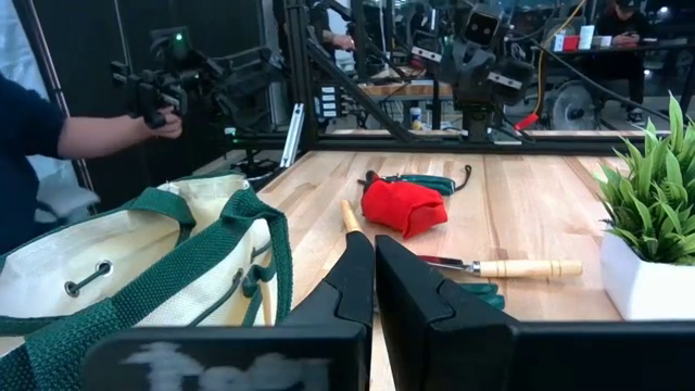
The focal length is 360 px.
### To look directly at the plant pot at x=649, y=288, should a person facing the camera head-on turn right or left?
left

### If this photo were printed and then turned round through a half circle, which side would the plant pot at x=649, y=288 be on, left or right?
left

